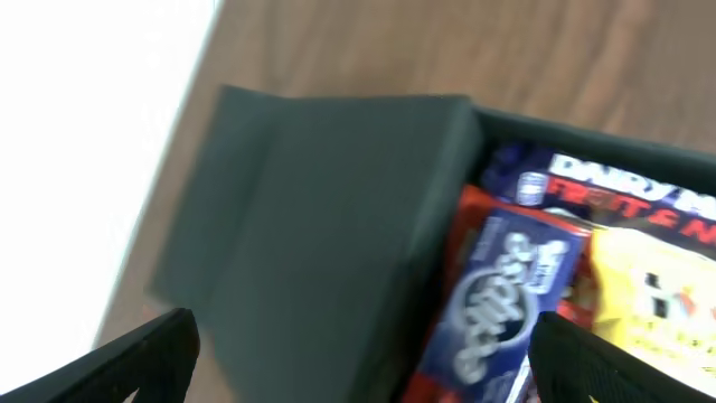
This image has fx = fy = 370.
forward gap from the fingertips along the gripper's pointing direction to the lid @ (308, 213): 0.128 m.
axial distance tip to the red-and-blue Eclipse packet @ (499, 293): 0.044 m.
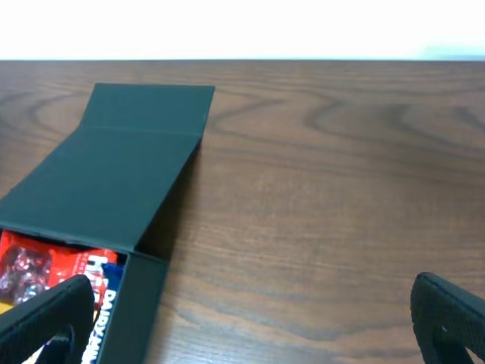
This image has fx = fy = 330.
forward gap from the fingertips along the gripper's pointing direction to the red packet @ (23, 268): 0.212 m.
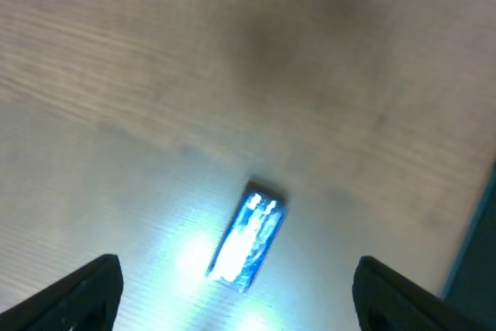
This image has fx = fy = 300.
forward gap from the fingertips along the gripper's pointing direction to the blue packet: 0.123 m.
